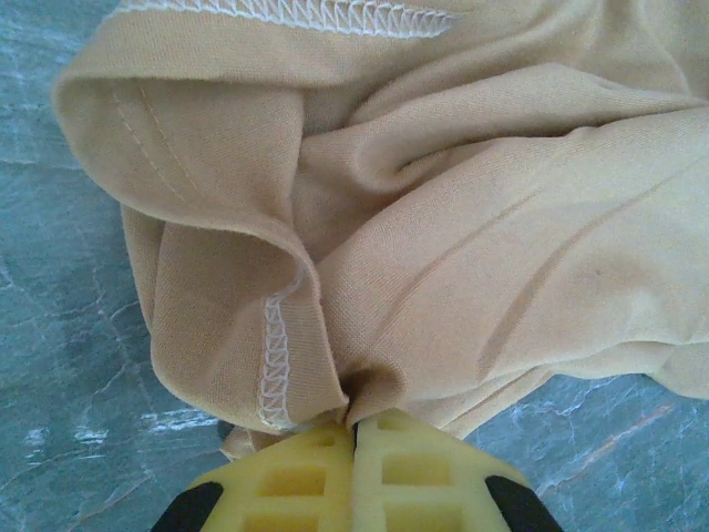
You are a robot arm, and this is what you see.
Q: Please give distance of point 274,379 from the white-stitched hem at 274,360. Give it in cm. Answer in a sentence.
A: distance from point 274,379 to the white-stitched hem at 274,360 is roughly 0.4 cm
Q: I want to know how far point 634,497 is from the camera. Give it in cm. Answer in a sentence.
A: Point 634,497 lies at roughly 19.3 cm from the camera.
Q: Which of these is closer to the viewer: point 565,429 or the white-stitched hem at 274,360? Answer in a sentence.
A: Looking at point 565,429 and the white-stitched hem at 274,360, what sits nearer the lens is the white-stitched hem at 274,360.
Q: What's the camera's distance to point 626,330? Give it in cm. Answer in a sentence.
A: The camera is separated from point 626,330 by 13.5 cm.
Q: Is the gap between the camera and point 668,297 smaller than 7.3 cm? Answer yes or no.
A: No
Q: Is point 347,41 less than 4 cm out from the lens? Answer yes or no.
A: No
